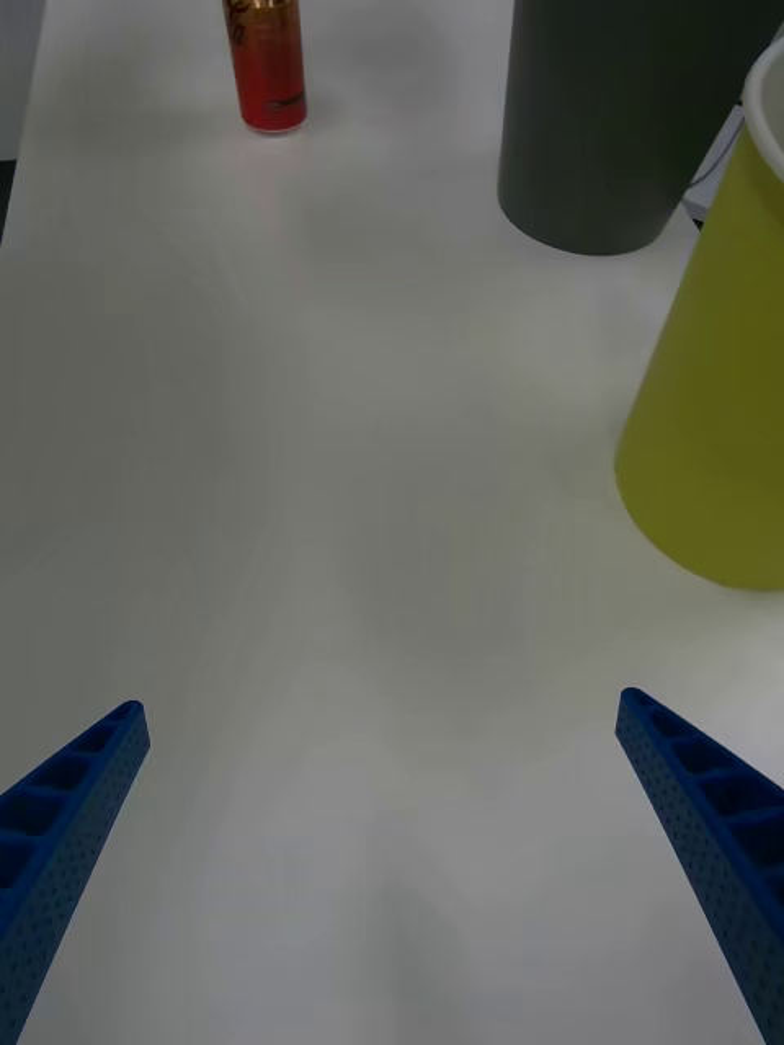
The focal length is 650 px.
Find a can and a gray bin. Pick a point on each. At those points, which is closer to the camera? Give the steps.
Can: pixel (271, 66), depth ≈ 55.0 cm
Gray bin: pixel (603, 133), depth ≈ 45.4 cm
Depths: 45.4 < 55.0
Closer: gray bin
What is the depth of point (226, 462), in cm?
41.5
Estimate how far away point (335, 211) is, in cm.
55.3
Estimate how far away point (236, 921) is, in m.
0.288
